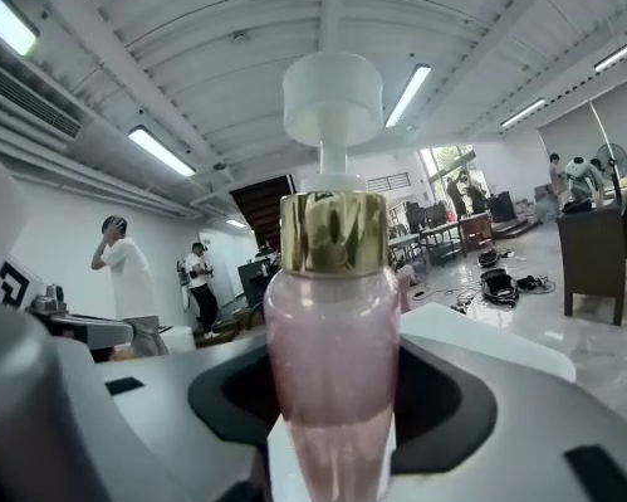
- Give me the range from the camera to pixel column 216, row 261. Give it in centimeters. No need to be exact. Say it as you would aloud.
- five hundred twenty-four centimetres
- How far from the camera would you say pixel column 420, row 271 is? Give it in centimeters. No need to be exact. Say it as you would aloud.
- three hundred thirty-nine centimetres
- Report the depth value at pixel column 422, row 117. Give it in centimeters. No need to be exact. Say it as you would aloud.
- two hundred fifty-eight centimetres
- Distance of pixel column 419, row 281 from the lens? Give it in centimeters. No need to be exact. Say it as you would aloud.
- two hundred ninety-five centimetres
- So how far away from us is pixel column 231, row 198 in this picture? Give it in centimeters. No need to be exact. Say it as you would aloud.
- four hundred twenty-three centimetres
- depth from camera for pixel column 415, row 73
Give it in centimeters. No need to be exact. Say it as you would aloud.
- one hundred thirty-nine centimetres
